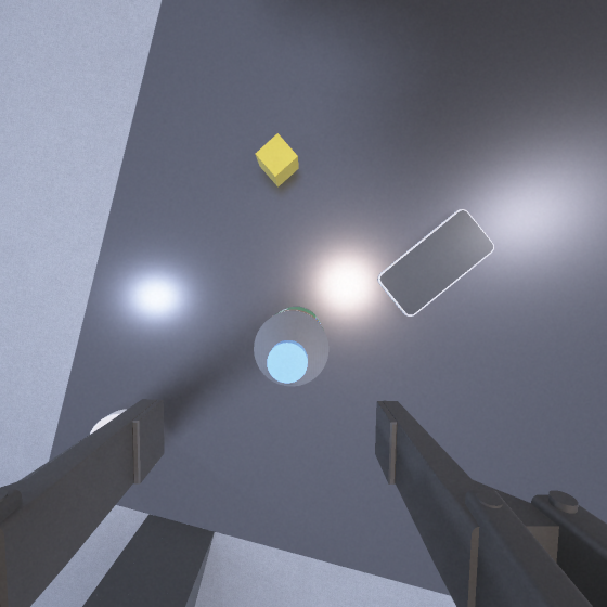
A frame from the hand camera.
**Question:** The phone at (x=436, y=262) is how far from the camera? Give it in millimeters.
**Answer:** Maybe 399 millimeters.

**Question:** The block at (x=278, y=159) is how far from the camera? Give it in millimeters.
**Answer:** Maybe 369 millimeters.

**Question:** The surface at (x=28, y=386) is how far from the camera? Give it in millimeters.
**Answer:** Maybe 1075 millimeters.

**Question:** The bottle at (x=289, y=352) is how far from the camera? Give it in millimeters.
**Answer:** Maybe 225 millimeters.

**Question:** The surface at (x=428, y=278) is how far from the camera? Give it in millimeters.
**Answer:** Maybe 400 millimeters.

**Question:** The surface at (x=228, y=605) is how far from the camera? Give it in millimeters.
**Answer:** Maybe 1090 millimeters.

